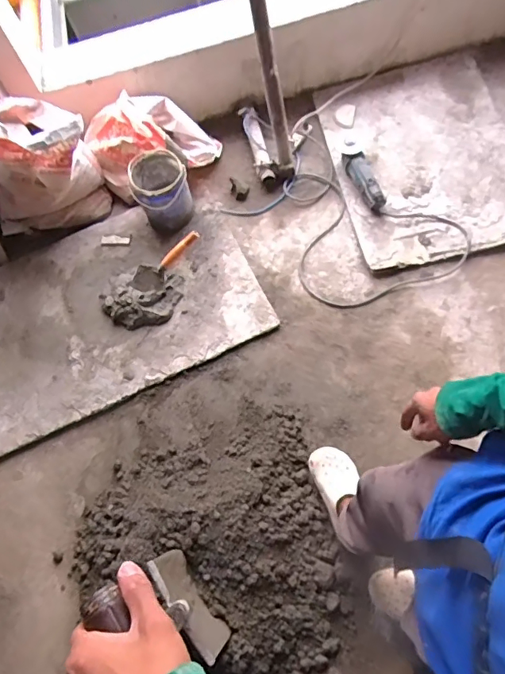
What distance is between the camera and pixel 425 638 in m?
0.496

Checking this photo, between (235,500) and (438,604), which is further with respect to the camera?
(235,500)

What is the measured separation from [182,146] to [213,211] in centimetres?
22.8

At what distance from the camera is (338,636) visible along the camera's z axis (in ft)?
3.676

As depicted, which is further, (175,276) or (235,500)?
(175,276)

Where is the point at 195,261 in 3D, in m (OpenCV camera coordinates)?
(-0.179, -0.239, 1.532)

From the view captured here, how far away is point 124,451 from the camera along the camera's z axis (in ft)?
4.407

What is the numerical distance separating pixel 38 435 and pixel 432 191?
1.422 metres

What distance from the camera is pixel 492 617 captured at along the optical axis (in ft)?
1.234

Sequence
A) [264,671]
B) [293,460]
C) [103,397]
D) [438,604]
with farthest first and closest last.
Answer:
[103,397], [293,460], [264,671], [438,604]

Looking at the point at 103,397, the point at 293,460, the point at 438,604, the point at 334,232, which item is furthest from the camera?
the point at 334,232

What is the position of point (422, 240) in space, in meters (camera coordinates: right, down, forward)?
(0.525, -0.299, 1.504)

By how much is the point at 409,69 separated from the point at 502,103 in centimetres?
34.1

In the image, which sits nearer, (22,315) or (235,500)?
(235,500)

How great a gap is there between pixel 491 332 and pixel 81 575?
4.203 feet

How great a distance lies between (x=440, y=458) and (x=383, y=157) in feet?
4.169

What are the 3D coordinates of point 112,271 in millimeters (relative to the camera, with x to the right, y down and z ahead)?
(-448, -209, 1552)

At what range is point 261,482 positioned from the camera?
119.1 cm

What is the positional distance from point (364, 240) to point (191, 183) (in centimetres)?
60.8

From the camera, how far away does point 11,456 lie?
4.464ft

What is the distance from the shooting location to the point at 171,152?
1.451 meters

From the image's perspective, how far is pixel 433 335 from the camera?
1397 mm

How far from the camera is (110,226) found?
5.318 feet
